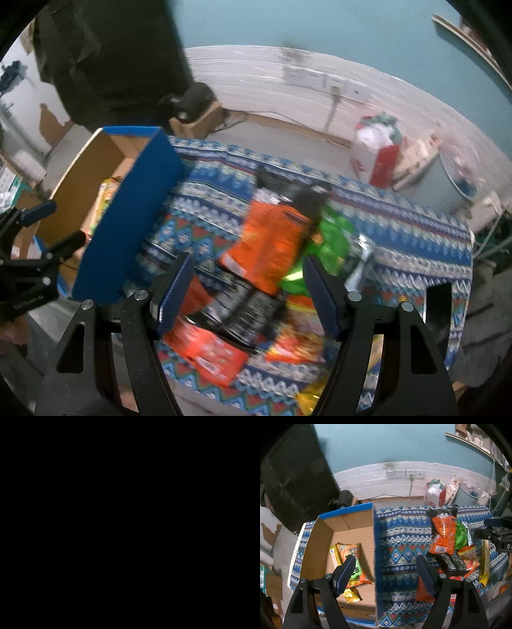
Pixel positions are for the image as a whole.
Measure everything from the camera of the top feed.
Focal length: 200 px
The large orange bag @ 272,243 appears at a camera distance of 22.3 cm.
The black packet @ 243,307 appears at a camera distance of 21.4 cm.
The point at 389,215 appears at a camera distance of 27.0 cm.
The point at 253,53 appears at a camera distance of 62.4 cm.
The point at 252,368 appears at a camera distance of 20.3 cm.
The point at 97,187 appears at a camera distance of 37.8 cm.
